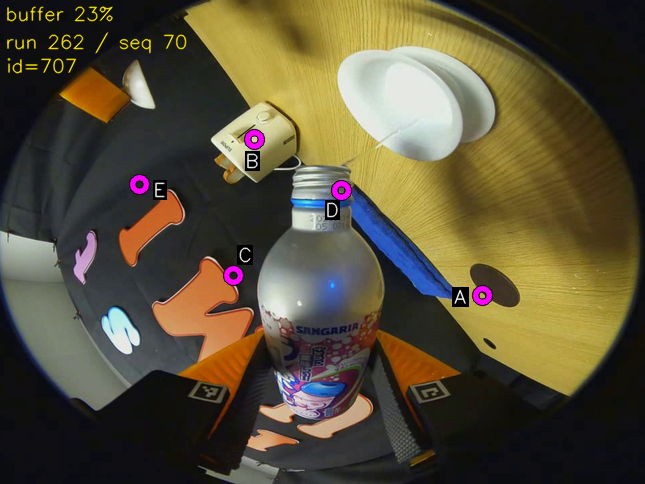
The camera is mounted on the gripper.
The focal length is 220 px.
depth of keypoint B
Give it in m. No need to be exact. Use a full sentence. From the lens, keypoint B is about 0.38 m away.
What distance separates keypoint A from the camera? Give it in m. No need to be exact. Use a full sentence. The z-distance from the camera to keypoint A is 0.28 m.
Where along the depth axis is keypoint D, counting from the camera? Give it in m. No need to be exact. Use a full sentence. Looking through the camera, keypoint D is about 0.09 m away.
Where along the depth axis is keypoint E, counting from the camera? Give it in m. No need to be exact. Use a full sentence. From where the picture was taken, keypoint E is about 0.45 m away.
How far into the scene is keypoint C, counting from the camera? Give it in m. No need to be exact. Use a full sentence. Keypoint C sits 0.51 m from the camera.
